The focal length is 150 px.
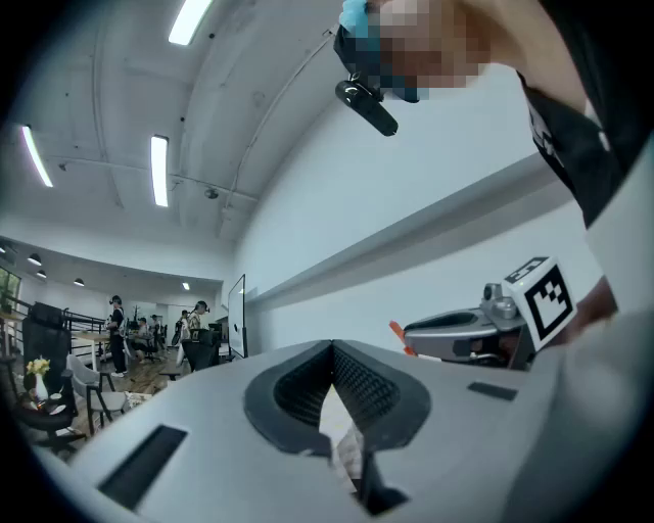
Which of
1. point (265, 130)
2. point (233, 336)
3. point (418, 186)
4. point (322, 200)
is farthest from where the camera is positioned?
point (233, 336)

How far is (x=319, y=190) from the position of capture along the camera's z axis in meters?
1.01

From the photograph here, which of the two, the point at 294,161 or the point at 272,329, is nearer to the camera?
the point at 294,161

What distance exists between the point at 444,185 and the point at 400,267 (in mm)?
397

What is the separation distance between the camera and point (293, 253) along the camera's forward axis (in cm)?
112.0

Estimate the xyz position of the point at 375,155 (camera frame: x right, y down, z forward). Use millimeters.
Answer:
(246, -557, 687)

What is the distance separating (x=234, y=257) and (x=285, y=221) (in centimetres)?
243.7

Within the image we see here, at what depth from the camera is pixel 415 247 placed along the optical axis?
2.131 ft

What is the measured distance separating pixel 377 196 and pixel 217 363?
2.28 m

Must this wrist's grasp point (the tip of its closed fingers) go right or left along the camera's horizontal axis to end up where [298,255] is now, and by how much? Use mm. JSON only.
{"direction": "left", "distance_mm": 211}

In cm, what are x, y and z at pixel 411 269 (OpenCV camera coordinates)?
(37.8, 2.9, 65.2)

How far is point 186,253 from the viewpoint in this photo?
2.56 m

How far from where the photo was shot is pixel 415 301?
0.62 metres

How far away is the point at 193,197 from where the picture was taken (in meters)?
2.05

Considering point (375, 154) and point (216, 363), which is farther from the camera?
point (216, 363)

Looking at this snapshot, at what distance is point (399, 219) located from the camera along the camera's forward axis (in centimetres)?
56.0

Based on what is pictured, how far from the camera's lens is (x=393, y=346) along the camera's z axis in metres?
0.65

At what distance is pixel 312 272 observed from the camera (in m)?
1.03

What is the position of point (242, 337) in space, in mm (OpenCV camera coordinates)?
(-850, 746, 1334)

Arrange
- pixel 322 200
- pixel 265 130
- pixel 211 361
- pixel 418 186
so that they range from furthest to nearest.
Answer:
pixel 265 130
pixel 211 361
pixel 322 200
pixel 418 186

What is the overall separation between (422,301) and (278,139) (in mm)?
2078

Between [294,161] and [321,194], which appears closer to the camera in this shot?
[321,194]

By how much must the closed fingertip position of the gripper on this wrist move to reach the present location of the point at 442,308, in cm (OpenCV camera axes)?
(45.8, 13.4, 41.8)

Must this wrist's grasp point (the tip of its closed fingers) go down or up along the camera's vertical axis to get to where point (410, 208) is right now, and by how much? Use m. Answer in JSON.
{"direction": "up", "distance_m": 0.261}

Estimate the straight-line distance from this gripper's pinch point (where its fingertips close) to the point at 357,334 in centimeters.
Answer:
79.5

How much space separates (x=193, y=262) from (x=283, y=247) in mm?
2781

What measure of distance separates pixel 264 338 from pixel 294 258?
4.361ft
